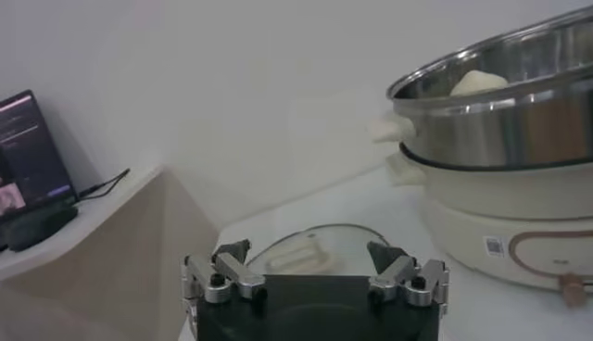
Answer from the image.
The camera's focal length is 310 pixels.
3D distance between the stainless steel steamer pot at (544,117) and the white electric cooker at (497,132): 1.3 inches
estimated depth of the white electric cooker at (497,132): 10.2 inches
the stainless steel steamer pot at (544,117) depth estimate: 9.3 inches
